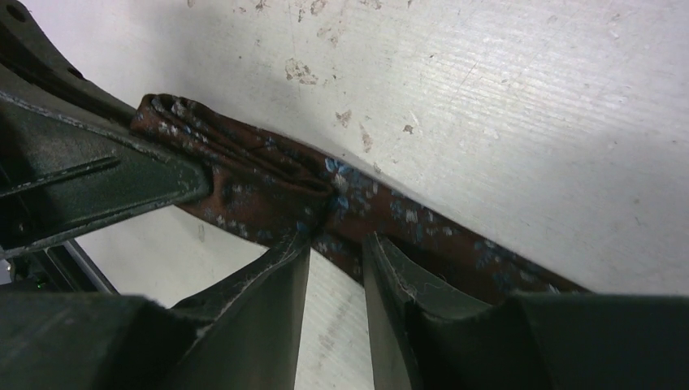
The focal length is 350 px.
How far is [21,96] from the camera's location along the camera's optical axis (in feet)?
0.408

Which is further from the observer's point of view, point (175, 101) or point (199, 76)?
point (199, 76)

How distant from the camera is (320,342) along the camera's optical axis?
0.186m

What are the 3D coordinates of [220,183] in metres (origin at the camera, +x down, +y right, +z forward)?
(-0.005, -0.051, 0.147)

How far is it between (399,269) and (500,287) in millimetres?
56

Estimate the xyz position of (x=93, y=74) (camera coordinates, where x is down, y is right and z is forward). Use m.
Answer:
(-0.100, -0.206, 0.289)

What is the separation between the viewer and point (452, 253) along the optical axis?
14.0cm

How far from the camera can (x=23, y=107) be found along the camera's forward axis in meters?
0.123

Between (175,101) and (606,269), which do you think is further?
(175,101)

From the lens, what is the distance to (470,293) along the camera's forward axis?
0.137 metres

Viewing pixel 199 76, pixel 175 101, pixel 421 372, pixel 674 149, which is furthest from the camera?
pixel 199 76

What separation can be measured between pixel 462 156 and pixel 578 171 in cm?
3.9

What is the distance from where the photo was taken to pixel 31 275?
0.360 metres

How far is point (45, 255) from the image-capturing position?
36.5cm

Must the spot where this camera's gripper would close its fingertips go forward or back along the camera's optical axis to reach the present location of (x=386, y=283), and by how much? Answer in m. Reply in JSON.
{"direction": "back", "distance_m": 0.056}

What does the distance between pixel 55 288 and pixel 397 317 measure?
40.2 cm

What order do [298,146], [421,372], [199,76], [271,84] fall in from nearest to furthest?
[421,372], [298,146], [271,84], [199,76]

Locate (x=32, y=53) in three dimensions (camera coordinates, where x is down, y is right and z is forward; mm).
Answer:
(-60, -131, 147)

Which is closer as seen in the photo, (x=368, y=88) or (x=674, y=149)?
(x=674, y=149)

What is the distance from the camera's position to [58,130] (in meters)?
0.132

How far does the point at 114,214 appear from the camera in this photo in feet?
0.469

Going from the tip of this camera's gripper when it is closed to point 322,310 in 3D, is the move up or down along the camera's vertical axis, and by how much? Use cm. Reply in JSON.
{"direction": "down", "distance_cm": 4.2}

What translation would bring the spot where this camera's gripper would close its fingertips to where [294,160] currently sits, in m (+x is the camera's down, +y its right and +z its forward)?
(-0.034, -0.019, 0.011)

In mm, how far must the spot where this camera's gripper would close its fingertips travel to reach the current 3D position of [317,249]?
29

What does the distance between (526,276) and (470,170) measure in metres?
0.044

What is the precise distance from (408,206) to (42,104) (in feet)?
0.472

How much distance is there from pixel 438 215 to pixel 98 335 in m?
0.130
